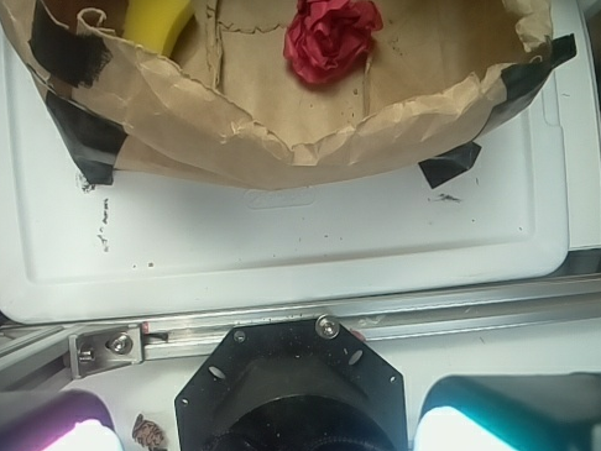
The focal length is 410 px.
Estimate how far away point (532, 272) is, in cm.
28.4
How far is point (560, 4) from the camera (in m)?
0.281
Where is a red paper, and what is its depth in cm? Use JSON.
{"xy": [329, 32], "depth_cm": 24.5}
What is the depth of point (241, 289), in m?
0.290
